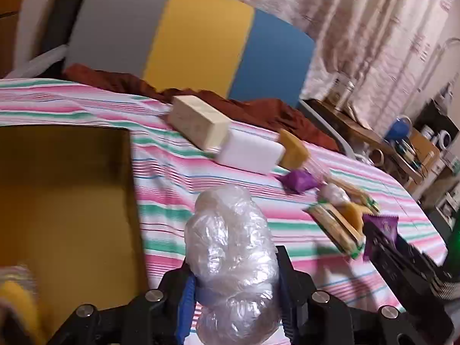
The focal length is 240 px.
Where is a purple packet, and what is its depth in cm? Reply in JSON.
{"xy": [298, 180], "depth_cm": 37.3}
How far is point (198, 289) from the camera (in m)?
0.089
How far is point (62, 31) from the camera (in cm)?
65.2
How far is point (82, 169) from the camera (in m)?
0.244
